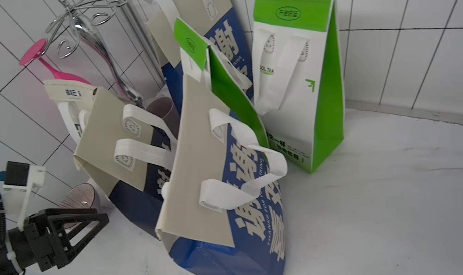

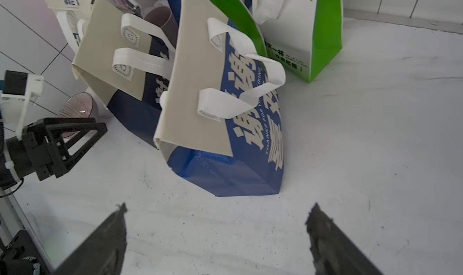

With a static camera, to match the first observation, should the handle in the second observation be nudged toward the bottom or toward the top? Toward the bottom.
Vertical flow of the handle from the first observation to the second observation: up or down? Up.
